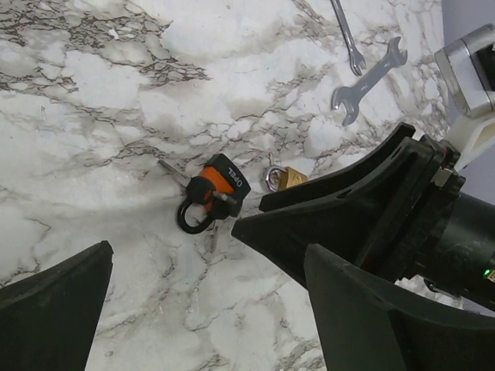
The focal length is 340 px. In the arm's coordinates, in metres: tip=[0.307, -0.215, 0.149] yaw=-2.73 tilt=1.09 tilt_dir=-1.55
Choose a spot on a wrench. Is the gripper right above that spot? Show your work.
Wrench: at (349, 96)
Spot straight below the gripper: (110, 247)
Error right in the image ≈ 0.301 m
Error up in the image ≈ 0.192 m
Image right, in the arm's axes = (cos(yaw), sin(yaw)) = (cos(-2.73), sin(-2.73)) = (-0.916, -0.400)
Image up, in the arm's axes = (-sin(yaw), cos(yaw)) = (0.400, -0.916)
Move = error right × image right + error up × image up = 0.301 × (-0.916, -0.400) + 0.192 × (0.400, -0.916) = (-0.199, -0.296) m
Goal = tip + move = (0.307, -0.215) + (-0.199, -0.296) = (0.108, -0.511) m
Distance to move = √((-0.199)² + (-0.296)²) = 0.357 m
Lined up (within 0.02 m)? 0.357 ≥ 0.02, so no
